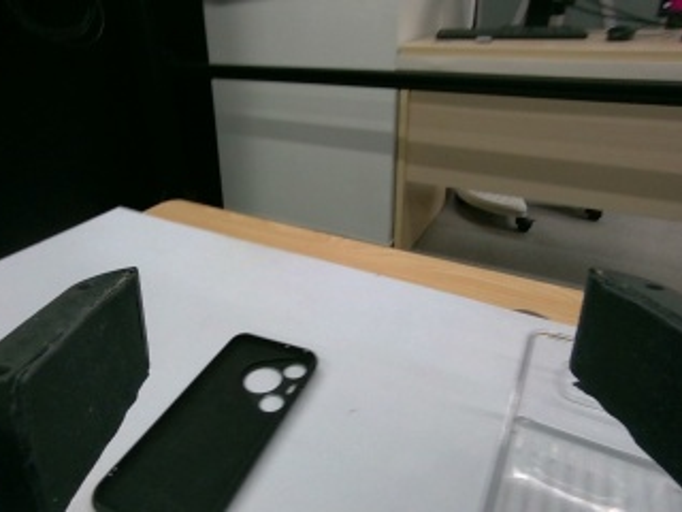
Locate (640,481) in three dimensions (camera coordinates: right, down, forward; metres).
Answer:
(0.176, 0.133, 0.281)

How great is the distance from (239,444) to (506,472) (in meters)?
0.168

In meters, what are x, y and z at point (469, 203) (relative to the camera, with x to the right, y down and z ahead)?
(0.598, -0.243, 2.196)

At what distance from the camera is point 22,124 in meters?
1.231

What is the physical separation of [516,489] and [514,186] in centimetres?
128.3

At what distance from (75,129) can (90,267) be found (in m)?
1.088

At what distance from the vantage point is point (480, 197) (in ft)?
6.544

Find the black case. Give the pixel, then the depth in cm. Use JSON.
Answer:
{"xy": [212, 434], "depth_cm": 30.7}

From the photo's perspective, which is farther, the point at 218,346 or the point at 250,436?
the point at 218,346

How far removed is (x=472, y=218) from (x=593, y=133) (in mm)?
836

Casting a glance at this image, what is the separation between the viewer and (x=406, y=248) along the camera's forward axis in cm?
178.3

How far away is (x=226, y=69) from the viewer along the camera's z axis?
132.7 centimetres

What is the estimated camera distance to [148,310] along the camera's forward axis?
1.427ft

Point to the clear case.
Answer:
[572, 472]

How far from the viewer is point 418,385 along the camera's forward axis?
0.351m

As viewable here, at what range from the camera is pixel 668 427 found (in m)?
0.076

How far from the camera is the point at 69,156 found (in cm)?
136.8

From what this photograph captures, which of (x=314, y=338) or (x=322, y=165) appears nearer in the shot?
(x=314, y=338)

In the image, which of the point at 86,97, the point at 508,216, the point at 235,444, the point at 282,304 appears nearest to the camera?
the point at 235,444
